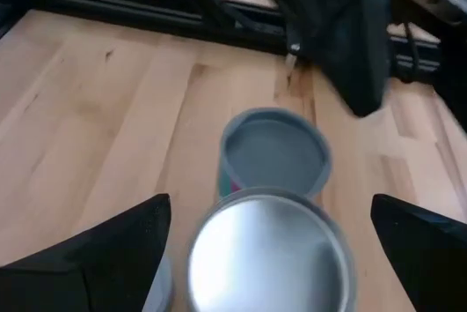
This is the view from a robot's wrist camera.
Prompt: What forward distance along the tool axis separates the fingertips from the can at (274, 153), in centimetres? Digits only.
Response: 6.0

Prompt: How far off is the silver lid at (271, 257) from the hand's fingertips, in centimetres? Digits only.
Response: 2.3

